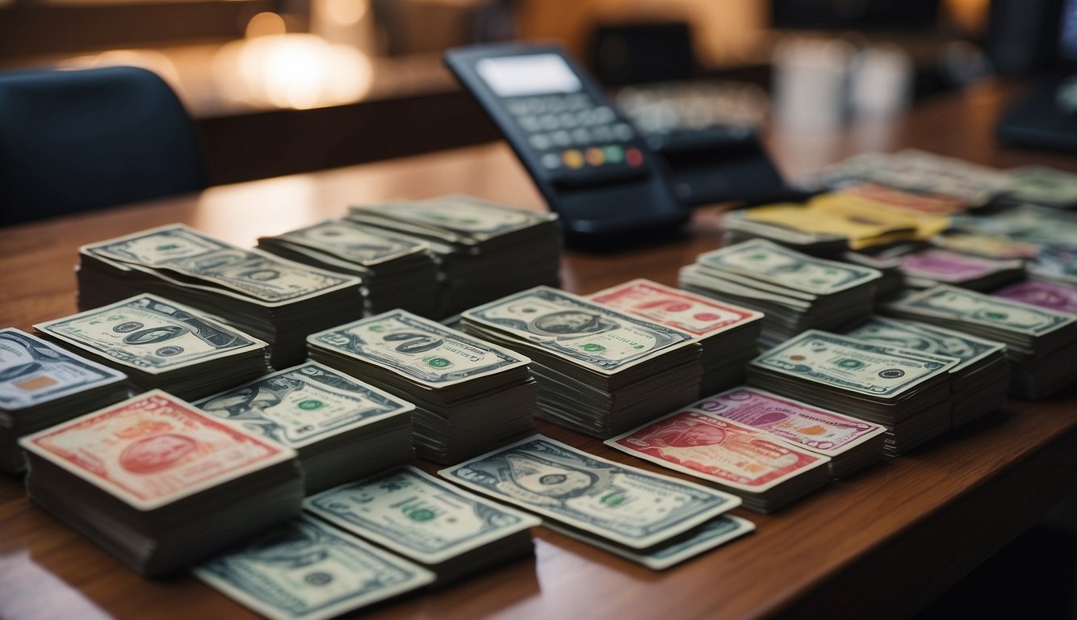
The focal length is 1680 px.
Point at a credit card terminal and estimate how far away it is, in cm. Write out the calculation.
Position in the image: (570, 141)
Edge pixels: (479, 47), (658, 232)
Apparent size = sqrt((658 - 479)^2 + (232 - 47)^2) = 257 px
Physical size ≈ 16.2 cm
Distance = focal length * physical size / apparent size = 1680 * 16.2 / 257 = 105.9 cm
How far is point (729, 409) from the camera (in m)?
0.820
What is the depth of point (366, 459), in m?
0.750
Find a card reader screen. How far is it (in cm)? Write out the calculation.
Position in the image: (528, 76)
Edge pixels: (475, 69), (579, 79)
Apparent size = sqrt((579 - 475)^2 + (79 - 69)^2) = 104 px
Physical size ≈ 6.7 cm
Distance = focal length * physical size / apparent size = 1680 * 6.7 / 104 = 108.2 cm
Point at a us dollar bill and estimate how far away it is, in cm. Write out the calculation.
Position in the image: (592, 491)
Edge pixels: (438, 471), (738, 504)
Apparent size = sqrt((738 - 438)^2 + (504 - 471)^2) = 302 px
Physical size ≈ 13.4 cm
Distance = focal length * physical size / apparent size = 1680 * 13.4 / 302 = 74.5 cm
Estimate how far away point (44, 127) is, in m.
1.171
